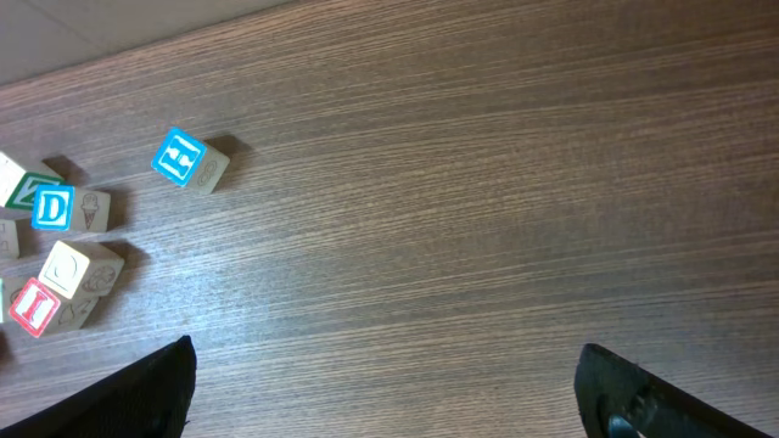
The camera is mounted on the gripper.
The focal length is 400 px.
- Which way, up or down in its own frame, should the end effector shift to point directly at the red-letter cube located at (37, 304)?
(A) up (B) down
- (B) down
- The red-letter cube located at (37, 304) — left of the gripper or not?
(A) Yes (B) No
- (A) Yes
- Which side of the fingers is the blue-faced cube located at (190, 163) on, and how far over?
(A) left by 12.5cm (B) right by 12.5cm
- (A) left by 12.5cm
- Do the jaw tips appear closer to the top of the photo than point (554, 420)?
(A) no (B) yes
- (B) yes
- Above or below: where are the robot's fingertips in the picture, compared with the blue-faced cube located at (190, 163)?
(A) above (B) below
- (B) below
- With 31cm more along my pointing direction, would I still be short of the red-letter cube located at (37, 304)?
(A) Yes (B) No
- (B) No
